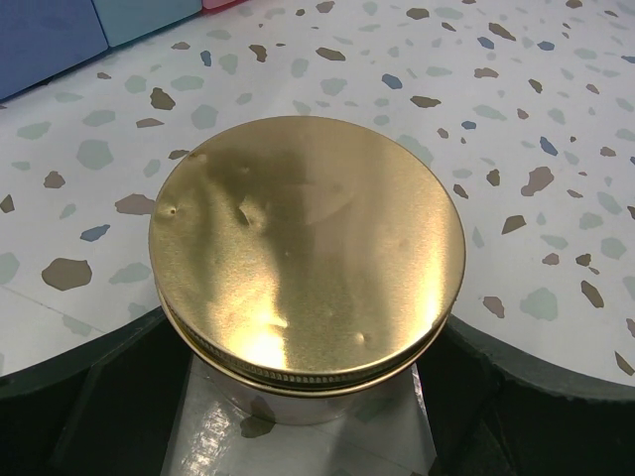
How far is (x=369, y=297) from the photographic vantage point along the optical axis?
0.090 metres

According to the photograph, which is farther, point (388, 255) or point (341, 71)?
point (341, 71)

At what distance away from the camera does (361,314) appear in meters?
0.087

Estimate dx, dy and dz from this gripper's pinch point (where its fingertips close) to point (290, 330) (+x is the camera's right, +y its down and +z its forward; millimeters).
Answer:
(1, -5, -64)

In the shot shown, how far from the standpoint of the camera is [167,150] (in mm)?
195

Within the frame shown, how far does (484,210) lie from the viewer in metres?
0.199

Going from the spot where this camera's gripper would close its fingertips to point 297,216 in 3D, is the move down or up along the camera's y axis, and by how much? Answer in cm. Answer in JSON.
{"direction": "up", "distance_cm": 3.1}

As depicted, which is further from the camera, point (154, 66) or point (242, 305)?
point (154, 66)

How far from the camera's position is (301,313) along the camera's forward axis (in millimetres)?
86

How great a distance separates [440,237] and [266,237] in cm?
4.5

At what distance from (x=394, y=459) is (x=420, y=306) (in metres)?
0.074

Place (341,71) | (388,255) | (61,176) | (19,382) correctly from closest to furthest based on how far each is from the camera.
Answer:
1. (19,382)
2. (388,255)
3. (61,176)
4. (341,71)

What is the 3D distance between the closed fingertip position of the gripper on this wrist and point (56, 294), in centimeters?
9.6

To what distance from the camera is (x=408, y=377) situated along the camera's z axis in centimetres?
14.9

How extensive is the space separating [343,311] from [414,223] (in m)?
0.032

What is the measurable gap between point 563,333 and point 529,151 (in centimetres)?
11.4

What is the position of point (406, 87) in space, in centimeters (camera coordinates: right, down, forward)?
(5.3, -9.9, 24.7)

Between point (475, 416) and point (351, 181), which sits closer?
point (475, 416)

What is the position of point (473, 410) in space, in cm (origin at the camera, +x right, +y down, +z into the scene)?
(3.5, 3.9, 8.9)

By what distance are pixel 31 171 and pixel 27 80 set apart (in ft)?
0.193

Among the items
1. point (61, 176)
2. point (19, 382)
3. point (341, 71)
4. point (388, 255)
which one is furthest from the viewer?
point (341, 71)

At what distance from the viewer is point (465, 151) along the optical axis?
0.222m

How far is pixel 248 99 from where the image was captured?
8.79 inches

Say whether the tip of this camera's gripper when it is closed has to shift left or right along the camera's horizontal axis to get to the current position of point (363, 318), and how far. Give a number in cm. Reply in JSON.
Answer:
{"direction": "right", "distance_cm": 1.7}

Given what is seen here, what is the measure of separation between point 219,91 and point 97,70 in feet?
0.233

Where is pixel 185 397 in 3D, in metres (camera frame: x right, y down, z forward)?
(-0.049, 0.055, 0.135)

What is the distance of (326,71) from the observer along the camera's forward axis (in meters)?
0.246
